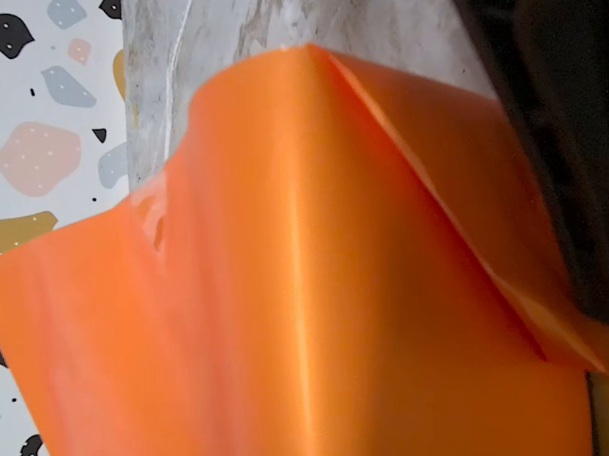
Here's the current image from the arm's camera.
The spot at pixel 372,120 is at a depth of 72 millimeters.
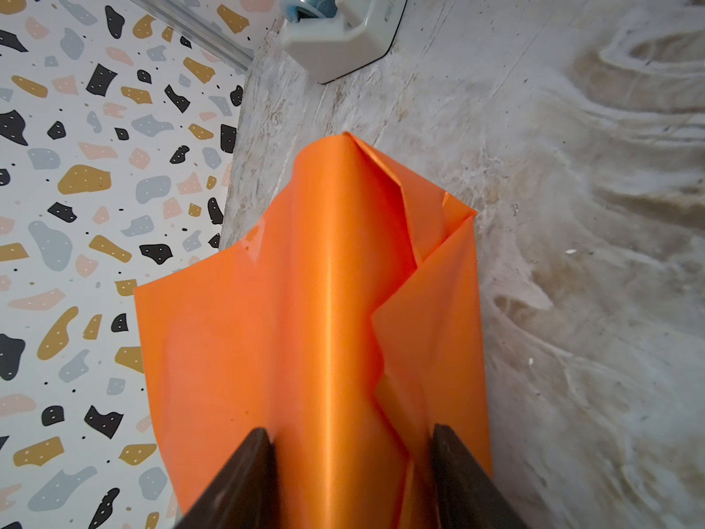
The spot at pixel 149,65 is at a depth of 529 millimeters.
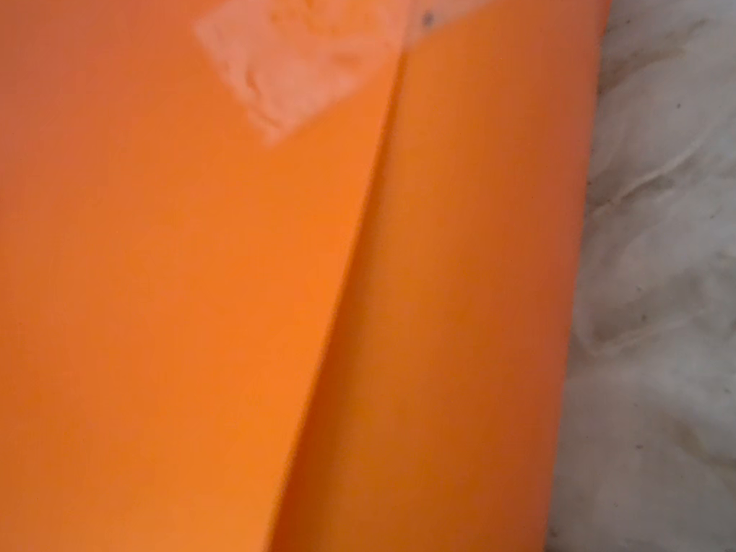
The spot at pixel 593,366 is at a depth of 99 millimeters.
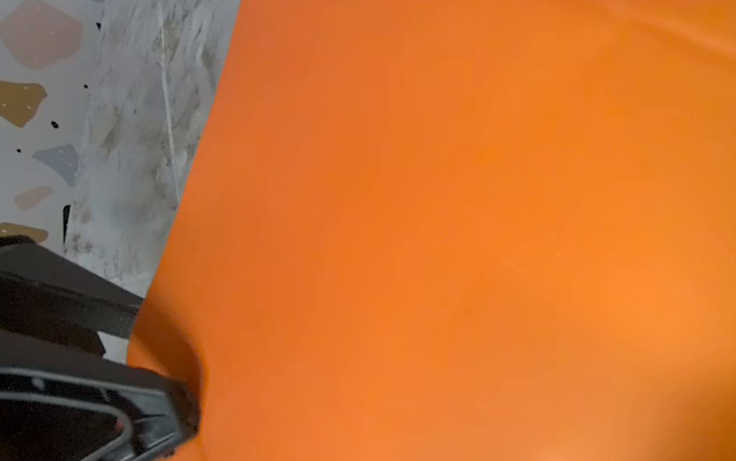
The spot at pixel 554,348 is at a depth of 66 millimeters.
